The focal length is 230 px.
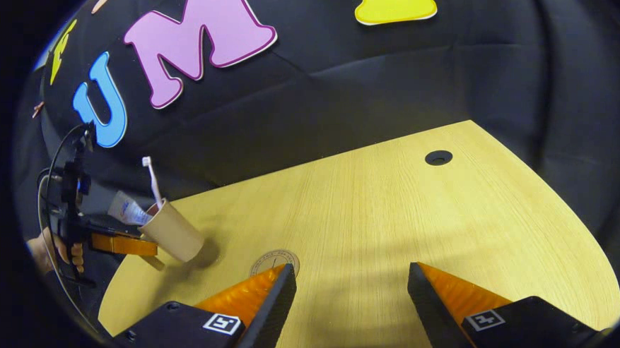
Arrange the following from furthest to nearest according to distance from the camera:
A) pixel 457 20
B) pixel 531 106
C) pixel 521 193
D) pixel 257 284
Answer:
1. pixel 531 106
2. pixel 457 20
3. pixel 521 193
4. pixel 257 284

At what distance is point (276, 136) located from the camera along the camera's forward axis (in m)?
0.52

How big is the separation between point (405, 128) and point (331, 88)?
7.68 inches

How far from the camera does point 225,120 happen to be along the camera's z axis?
0.49m

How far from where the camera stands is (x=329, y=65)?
0.39 metres

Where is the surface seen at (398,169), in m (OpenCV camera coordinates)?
(0.161, -0.009, 0.394)

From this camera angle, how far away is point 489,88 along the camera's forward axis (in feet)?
1.13

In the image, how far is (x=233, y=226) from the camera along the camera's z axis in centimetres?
46.5

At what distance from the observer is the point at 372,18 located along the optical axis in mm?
306

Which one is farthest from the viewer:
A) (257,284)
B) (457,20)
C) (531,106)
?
(531,106)

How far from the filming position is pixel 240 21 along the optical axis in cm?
33.0

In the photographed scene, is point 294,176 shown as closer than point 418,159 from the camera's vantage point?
No

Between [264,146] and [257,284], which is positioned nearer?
[257,284]

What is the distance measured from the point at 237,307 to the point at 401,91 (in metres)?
0.46

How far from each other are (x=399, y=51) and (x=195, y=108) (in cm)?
46.0

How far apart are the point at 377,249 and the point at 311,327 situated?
14.0 cm

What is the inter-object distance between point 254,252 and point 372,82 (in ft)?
1.37

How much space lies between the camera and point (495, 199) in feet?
0.77

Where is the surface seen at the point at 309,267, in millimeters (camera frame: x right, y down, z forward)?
(-4, 145, 287)

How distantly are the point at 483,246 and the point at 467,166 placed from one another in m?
0.18

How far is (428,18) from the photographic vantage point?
0.28 metres

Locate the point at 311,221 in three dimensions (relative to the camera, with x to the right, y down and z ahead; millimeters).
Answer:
(1, 91, 378)

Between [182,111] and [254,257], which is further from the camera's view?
[182,111]
